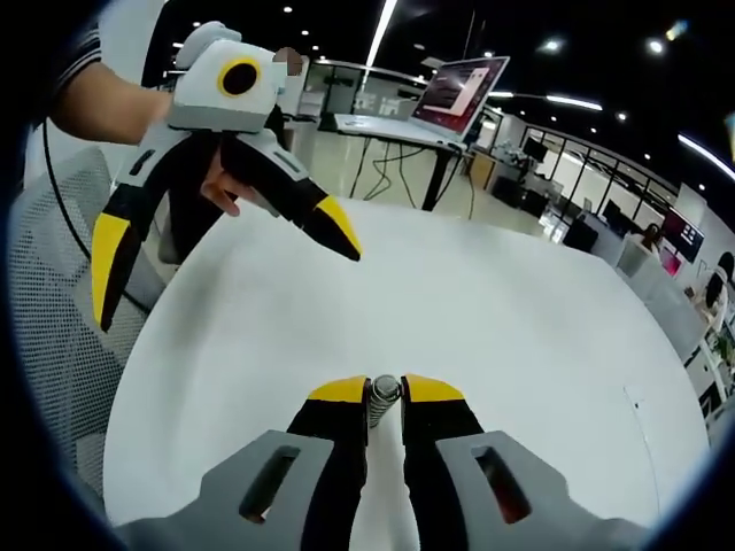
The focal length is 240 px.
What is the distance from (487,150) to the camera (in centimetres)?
443.2

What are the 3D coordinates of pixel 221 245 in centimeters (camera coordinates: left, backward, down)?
(19.5, -25.7, -3.4)

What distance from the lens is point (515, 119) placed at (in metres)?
4.341

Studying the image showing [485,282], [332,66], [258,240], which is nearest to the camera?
[258,240]

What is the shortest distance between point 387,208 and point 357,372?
34.7cm

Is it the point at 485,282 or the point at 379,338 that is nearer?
the point at 379,338

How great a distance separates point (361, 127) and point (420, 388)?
1.412 ft

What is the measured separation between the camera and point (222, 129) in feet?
0.397

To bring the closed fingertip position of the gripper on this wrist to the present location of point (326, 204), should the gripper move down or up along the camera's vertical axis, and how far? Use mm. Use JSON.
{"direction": "up", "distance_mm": 108}

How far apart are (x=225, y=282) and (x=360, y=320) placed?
142 mm

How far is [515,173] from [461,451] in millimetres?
5119

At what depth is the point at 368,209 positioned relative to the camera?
0.428 meters

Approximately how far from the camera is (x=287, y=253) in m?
0.275

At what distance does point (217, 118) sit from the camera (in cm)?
11.0

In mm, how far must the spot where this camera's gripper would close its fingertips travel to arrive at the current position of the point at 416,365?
72

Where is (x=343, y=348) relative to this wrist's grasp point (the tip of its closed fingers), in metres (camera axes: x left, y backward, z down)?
(0.032, -0.064, 0.000)

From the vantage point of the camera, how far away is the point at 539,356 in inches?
8.65

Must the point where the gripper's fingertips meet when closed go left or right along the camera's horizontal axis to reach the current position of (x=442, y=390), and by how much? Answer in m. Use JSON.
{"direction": "right", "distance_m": 0.023}

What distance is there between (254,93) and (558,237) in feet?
15.838

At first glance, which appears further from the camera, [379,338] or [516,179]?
[516,179]

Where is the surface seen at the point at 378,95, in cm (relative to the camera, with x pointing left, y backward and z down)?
(-0.9, -426.7, -381.0)

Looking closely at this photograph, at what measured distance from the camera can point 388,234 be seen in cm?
36.6

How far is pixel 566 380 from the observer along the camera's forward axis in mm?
194

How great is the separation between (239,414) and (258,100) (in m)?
0.210

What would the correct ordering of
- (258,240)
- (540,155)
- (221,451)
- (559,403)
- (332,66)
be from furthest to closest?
(332,66)
(540,155)
(258,240)
(559,403)
(221,451)

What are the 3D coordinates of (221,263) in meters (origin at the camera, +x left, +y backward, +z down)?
(0.175, -0.232, -0.010)

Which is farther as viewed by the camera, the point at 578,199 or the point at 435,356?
the point at 578,199
